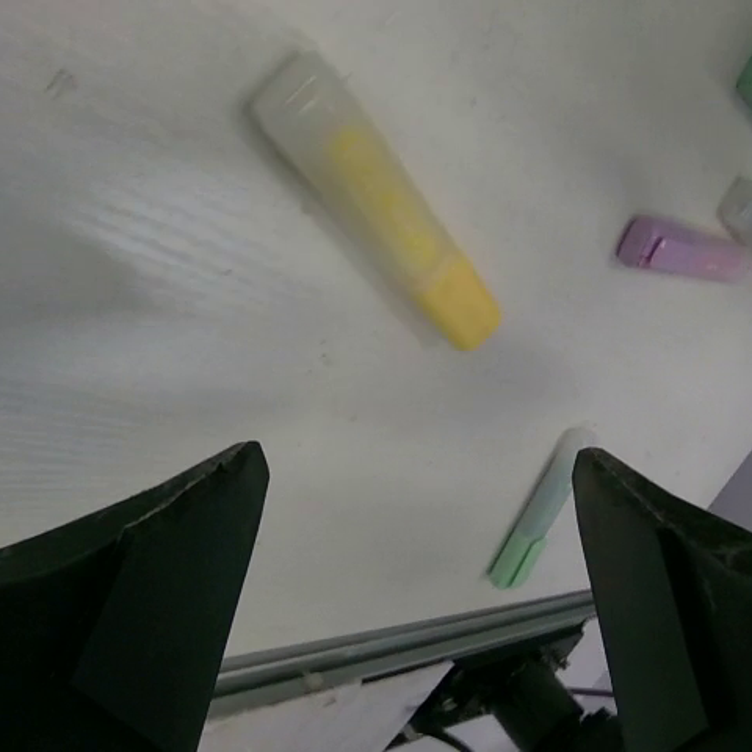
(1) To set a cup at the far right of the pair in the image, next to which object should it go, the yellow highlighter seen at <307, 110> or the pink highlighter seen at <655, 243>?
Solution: The pink highlighter.
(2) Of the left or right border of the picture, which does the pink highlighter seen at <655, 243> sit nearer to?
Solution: Right.
